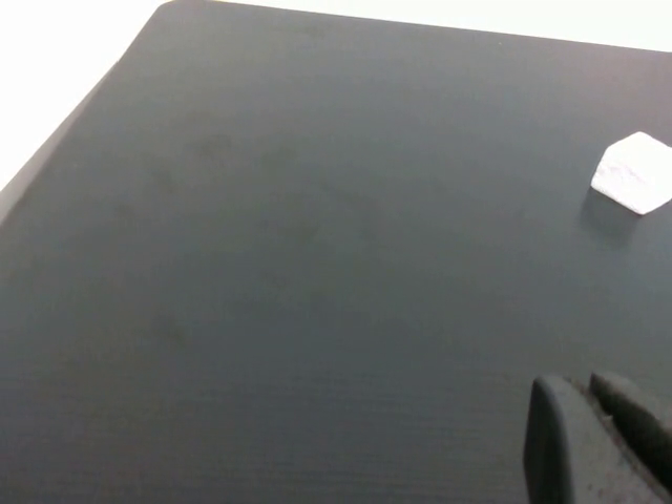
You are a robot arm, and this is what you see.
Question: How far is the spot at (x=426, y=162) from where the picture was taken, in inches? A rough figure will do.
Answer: 15 inches

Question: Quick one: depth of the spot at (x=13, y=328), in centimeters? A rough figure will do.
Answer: 25 centimeters

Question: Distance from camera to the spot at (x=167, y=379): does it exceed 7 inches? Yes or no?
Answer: Yes

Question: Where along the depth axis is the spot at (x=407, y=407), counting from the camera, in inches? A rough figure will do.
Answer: 9 inches

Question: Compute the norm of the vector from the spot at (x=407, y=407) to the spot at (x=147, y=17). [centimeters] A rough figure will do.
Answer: 42 centimeters

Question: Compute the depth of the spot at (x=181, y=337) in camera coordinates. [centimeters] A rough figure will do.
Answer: 26 centimeters

